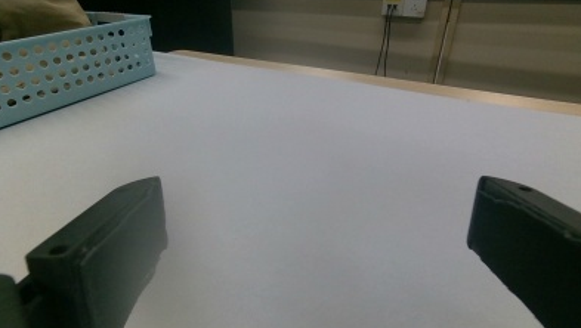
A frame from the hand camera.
**Question:** Depth estimate for point x=430, y=130, please.
**Answer:** Roughly 31.9 cm.

**Question:** Depth estimate for point x=204, y=260, please.
**Answer:** Roughly 19.0 cm.

**Question:** Depth estimate for point x=170, y=175, please.
**Answer:** Roughly 26.5 cm.

**Question:** Depth estimate for point x=117, y=43, please.
**Answer:** Roughly 42.7 cm.

**Question:** Depth estimate for point x=228, y=300, please.
**Answer:** Roughly 16.7 cm.

